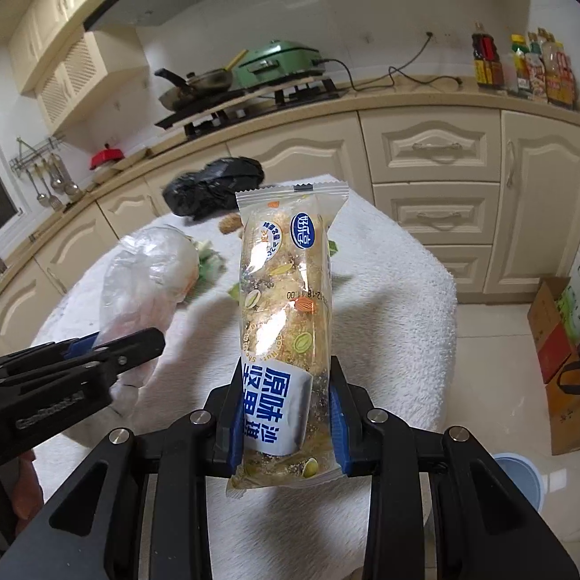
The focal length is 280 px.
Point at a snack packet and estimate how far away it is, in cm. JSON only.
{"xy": [285, 276], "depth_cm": 10.5}
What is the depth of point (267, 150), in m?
0.708
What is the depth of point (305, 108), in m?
0.587
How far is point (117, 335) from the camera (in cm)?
12.7
